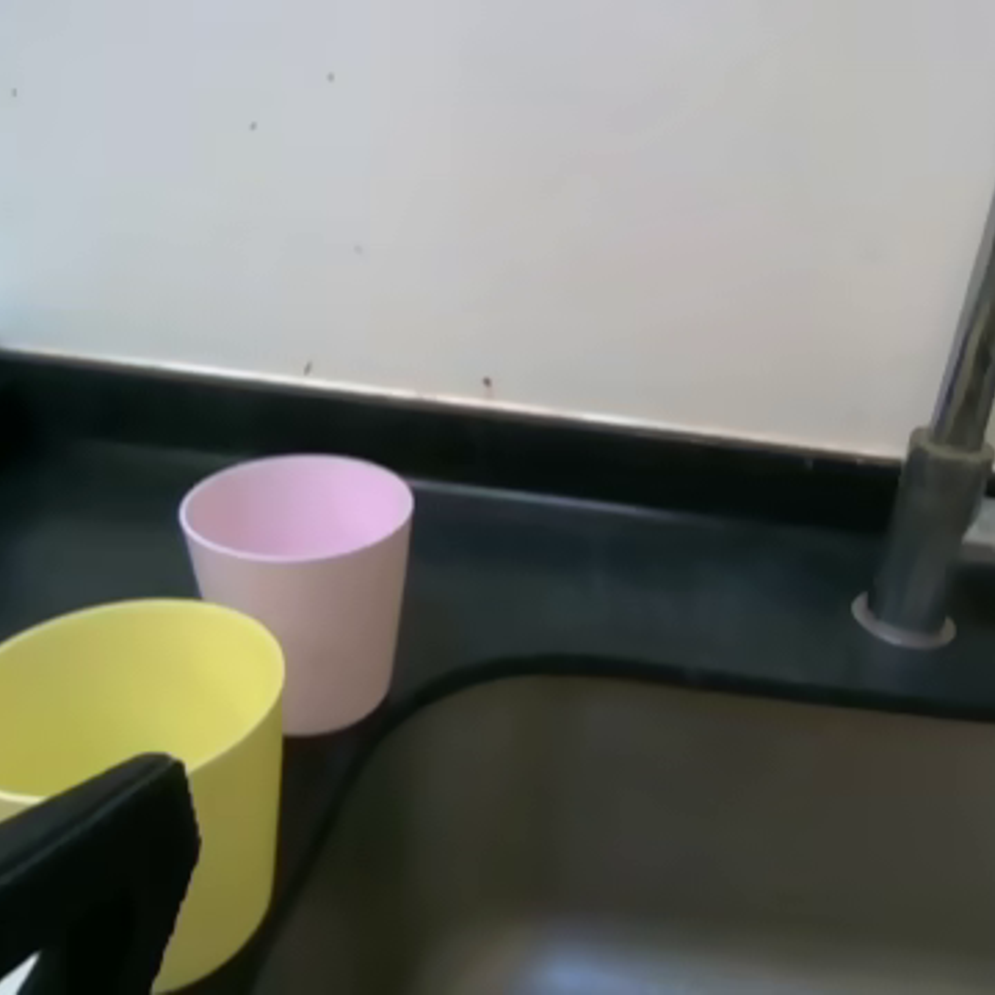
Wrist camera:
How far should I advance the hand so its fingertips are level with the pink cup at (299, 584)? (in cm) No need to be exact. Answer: 18 cm
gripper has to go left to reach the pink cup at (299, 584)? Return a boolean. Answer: true
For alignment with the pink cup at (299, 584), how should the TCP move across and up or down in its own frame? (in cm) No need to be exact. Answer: left 11 cm and down 9 cm
